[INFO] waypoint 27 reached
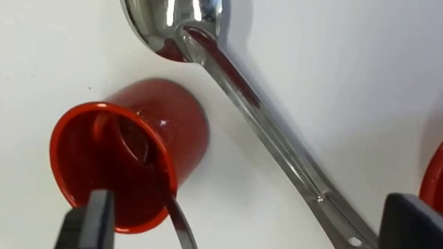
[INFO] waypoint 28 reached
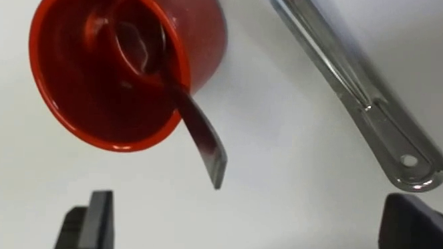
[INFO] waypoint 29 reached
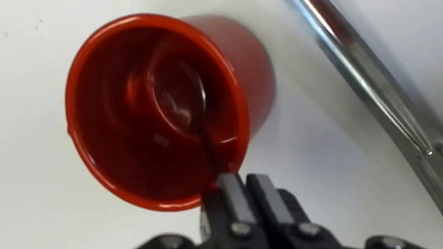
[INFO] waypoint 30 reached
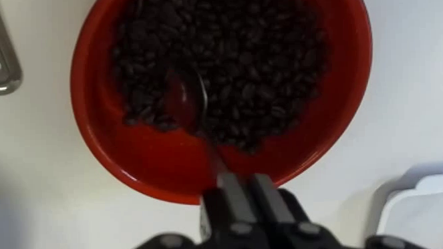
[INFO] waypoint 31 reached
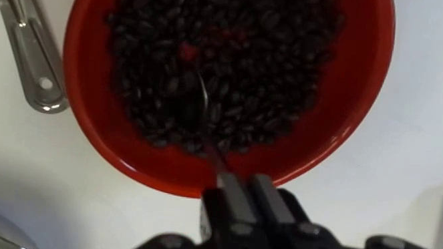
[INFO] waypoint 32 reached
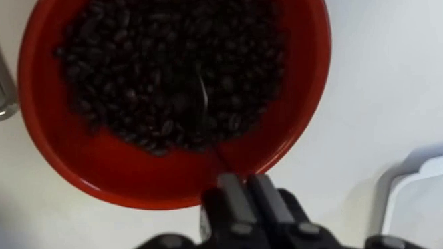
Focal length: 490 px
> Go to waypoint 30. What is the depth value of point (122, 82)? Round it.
approx. 29 cm
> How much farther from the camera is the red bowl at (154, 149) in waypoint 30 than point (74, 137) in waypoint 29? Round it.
6 cm
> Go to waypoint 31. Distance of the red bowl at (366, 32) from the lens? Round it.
approx. 26 cm
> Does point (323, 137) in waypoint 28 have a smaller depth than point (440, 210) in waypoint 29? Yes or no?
no
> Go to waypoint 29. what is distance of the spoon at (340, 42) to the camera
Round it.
approx. 25 cm
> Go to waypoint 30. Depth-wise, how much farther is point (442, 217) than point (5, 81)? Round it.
approx. 13 cm
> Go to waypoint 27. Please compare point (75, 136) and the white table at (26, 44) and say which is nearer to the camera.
point (75, 136)
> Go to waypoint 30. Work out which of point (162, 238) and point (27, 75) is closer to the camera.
point (162, 238)
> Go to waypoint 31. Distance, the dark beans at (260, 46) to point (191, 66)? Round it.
approx. 4 cm
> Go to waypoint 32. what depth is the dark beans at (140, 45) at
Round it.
approx. 26 cm
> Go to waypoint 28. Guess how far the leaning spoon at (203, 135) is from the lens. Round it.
approx. 20 cm
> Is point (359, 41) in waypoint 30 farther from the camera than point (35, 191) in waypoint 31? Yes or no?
no
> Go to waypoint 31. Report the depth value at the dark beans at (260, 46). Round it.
approx. 28 cm
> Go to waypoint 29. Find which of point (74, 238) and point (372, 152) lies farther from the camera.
point (74, 238)
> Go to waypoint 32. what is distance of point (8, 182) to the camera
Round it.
approx. 30 cm
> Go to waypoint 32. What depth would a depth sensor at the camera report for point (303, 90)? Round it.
approx. 27 cm
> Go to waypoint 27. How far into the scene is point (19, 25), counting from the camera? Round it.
approx. 38 cm
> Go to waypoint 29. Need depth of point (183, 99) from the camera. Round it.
approx. 28 cm
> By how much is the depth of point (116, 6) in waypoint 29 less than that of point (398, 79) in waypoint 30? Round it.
5 cm
